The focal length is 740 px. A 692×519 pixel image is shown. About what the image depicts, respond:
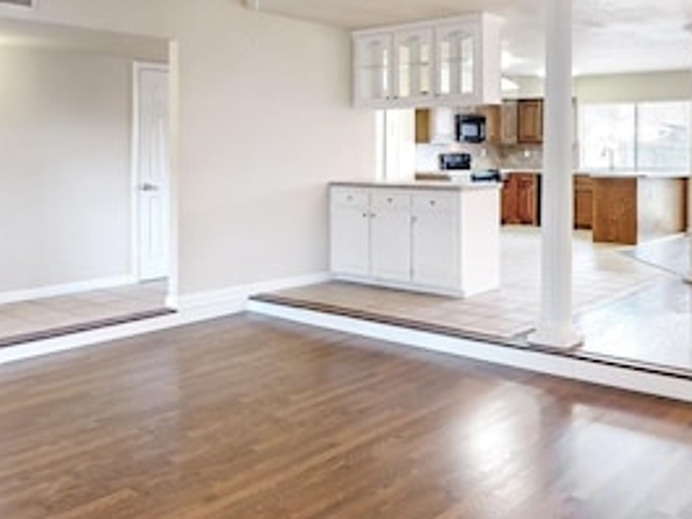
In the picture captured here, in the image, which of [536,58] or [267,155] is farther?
[536,58]

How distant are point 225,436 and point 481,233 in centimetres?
309

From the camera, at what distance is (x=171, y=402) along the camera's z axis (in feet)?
14.5

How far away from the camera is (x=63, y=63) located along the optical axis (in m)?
6.53

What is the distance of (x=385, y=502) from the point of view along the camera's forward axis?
3.10 m

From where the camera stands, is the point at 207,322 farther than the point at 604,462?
Yes

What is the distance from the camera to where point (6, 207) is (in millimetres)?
6403

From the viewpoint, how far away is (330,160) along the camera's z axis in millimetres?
6953

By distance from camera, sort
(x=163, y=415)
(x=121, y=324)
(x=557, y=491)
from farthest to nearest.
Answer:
(x=121, y=324) → (x=163, y=415) → (x=557, y=491)

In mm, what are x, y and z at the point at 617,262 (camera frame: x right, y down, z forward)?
(2929, 20, 7705)

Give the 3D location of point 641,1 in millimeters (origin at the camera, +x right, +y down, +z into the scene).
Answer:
(2242, -1956, 5162)

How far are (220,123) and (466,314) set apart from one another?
8.27 feet

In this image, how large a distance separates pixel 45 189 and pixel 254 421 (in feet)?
11.6

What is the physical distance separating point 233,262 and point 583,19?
3.61 meters

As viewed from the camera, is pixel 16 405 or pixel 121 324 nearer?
pixel 16 405

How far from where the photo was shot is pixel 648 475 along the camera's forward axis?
3175mm

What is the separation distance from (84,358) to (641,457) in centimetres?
365

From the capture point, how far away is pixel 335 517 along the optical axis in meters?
3.01

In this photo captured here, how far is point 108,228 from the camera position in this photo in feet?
23.1

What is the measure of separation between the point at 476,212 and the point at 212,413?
2872 mm

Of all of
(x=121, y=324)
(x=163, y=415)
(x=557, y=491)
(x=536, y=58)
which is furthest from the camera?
(x=536, y=58)

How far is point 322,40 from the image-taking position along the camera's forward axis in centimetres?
668

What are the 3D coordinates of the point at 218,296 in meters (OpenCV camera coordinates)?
(-1.00, 0.25, 6.33)
